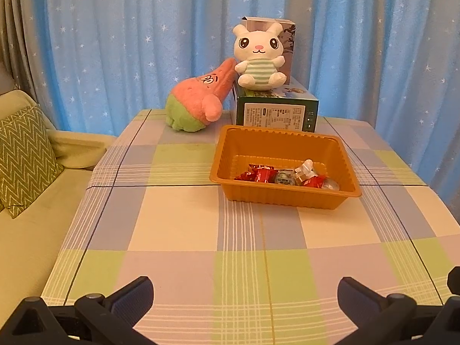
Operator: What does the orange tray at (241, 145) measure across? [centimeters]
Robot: roughly 27.1 cm
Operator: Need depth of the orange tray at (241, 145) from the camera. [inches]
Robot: roughly 25.0 in
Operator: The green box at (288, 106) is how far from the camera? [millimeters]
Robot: roughly 654 mm
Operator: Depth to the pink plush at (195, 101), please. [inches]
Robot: roughly 26.8 in
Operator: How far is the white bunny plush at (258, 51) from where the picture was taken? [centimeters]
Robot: roughly 60.2 cm
